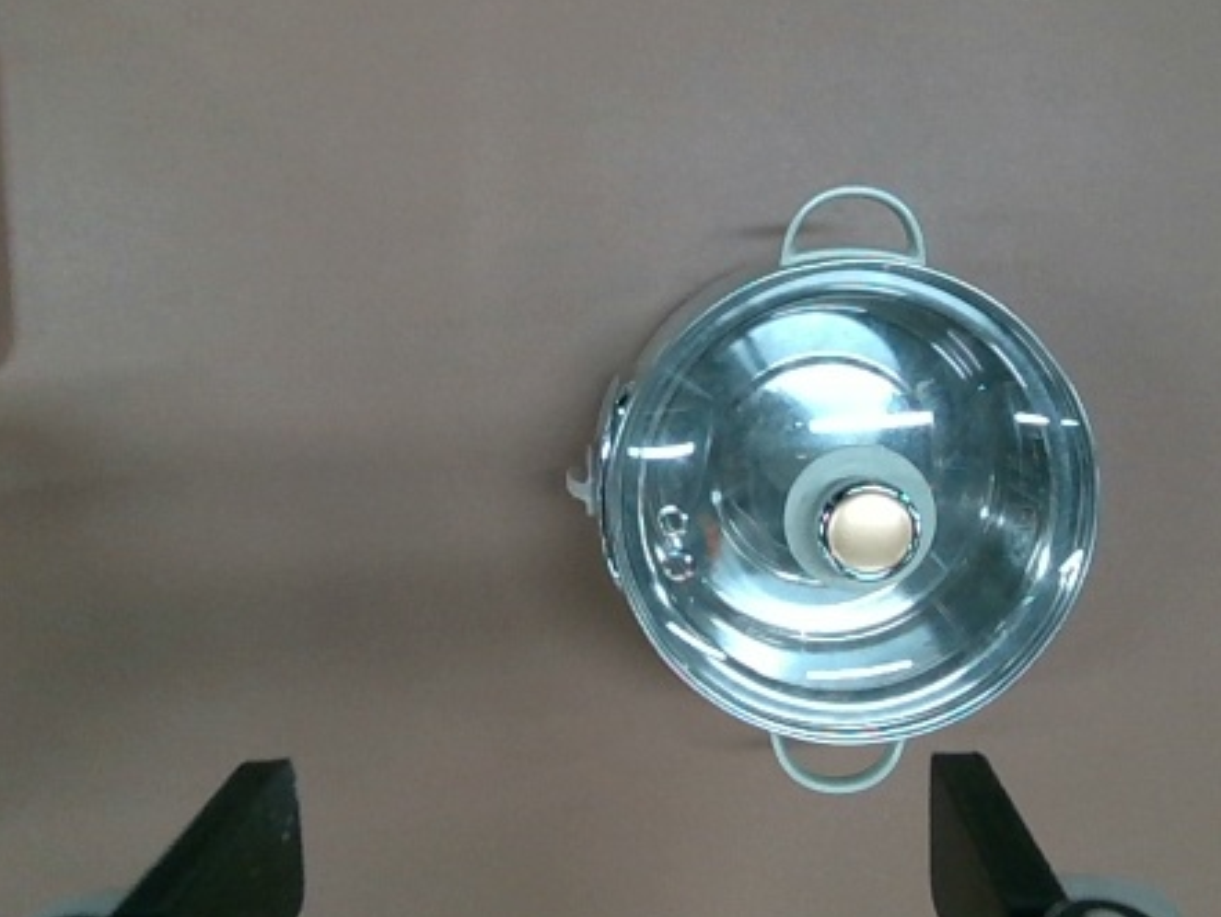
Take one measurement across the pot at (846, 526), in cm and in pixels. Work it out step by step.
Physical size ≈ 24.6 cm
Opposite edges: (674, 668), (1021, 320)
Size in pixels = sqrt((1021 - 674)^2 + (668 - 320)^2) = 491 px
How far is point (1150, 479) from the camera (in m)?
0.658
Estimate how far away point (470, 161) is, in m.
0.640
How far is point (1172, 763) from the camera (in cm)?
67.3
